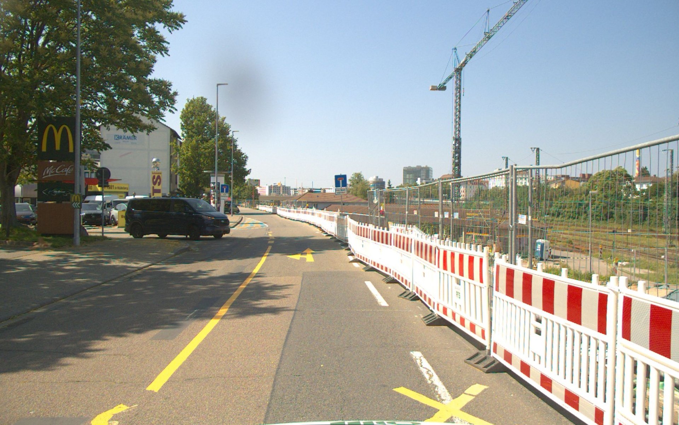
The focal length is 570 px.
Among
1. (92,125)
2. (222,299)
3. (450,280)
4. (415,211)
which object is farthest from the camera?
(92,125)

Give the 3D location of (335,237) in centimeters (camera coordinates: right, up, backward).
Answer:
(-43, -129, -2698)

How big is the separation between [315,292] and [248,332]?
342 centimetres

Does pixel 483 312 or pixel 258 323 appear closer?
pixel 483 312

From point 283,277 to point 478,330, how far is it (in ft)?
24.7

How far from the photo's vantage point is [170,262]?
17.5 meters

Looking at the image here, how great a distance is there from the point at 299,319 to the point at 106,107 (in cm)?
2012

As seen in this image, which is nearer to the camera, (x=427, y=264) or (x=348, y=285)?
(x=427, y=264)

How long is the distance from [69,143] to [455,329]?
60.2 feet

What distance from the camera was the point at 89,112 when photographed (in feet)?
77.9

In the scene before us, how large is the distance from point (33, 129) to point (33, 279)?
12.9 meters

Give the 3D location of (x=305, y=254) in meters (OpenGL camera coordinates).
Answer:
(-1.31, -1.44, -18.99)

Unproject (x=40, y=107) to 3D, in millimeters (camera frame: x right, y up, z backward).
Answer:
(-10575, 3373, -19856)

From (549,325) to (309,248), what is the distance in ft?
55.8

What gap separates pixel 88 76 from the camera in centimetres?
2169

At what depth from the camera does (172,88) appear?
25.6 m

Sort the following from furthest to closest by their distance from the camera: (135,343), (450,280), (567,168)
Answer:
(450,280) → (135,343) → (567,168)

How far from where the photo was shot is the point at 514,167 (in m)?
6.44

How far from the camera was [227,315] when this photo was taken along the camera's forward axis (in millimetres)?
8336

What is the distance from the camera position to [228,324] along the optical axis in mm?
7780

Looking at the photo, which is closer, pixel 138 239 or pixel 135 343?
pixel 135 343

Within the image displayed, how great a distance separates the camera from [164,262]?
57.7ft

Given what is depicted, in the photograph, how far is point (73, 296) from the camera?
10.6 meters
